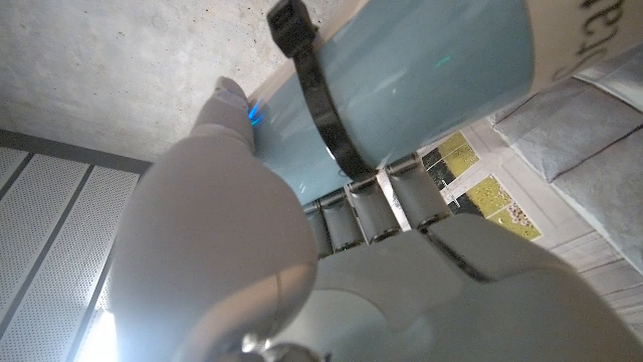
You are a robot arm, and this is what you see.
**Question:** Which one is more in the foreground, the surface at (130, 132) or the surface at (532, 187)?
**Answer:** the surface at (532, 187)

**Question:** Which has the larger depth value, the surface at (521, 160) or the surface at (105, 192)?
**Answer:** the surface at (105, 192)

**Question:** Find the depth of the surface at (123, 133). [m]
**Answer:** about 1.055 m

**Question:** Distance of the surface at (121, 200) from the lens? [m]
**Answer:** about 1.074 m

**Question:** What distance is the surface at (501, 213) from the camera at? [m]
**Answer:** about 0.493 m

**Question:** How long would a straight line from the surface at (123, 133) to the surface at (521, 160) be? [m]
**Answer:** about 1.483 m

